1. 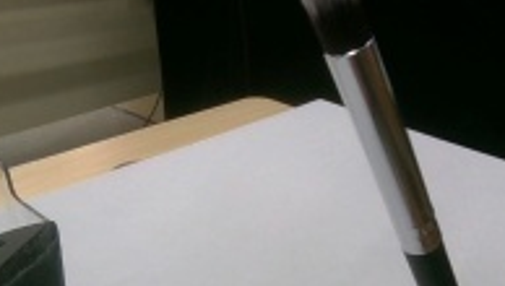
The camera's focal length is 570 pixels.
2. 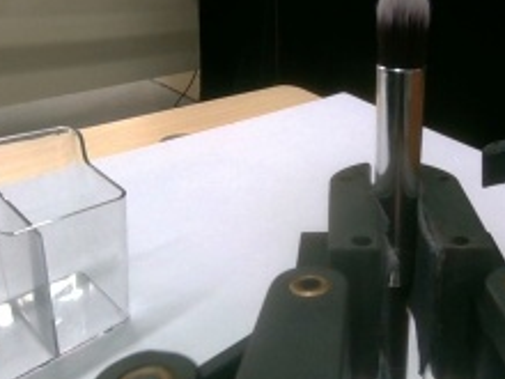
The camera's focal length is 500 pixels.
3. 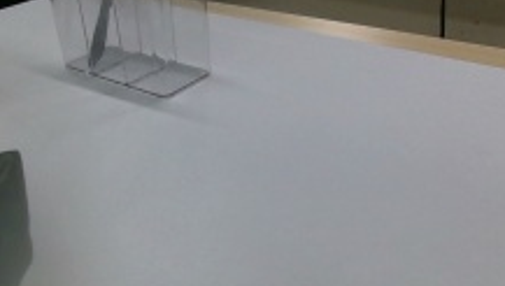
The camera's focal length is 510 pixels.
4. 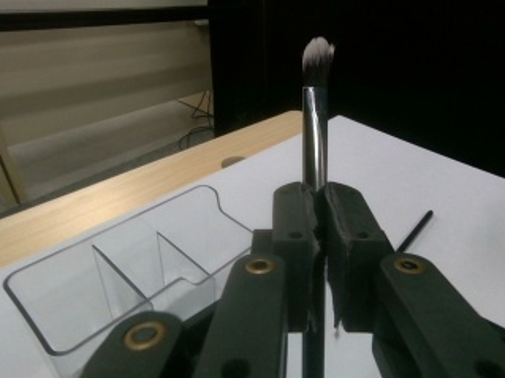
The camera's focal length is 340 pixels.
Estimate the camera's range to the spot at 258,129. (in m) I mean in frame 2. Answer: 0.549
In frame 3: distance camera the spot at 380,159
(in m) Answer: 0.304
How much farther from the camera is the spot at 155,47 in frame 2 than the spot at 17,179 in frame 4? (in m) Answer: 0.430
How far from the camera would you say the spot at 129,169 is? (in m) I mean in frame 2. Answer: 0.456
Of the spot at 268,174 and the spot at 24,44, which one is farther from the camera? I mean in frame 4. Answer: spot at 24,44
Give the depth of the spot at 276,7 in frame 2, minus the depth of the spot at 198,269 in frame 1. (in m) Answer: 1.137
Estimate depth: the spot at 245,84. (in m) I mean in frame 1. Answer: 1.634
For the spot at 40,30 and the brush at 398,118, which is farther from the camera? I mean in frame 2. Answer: spot at 40,30
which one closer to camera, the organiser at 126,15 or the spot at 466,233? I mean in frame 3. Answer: spot at 466,233
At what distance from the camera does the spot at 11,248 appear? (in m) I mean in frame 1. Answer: 0.080
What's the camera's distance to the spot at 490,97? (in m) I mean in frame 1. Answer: 1.095
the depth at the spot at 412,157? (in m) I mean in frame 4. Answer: 0.519
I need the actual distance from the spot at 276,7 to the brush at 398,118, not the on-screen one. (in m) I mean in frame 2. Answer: 1.518
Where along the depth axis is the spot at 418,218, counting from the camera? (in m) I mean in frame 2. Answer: 0.085
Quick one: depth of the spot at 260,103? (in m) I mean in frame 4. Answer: 1.589
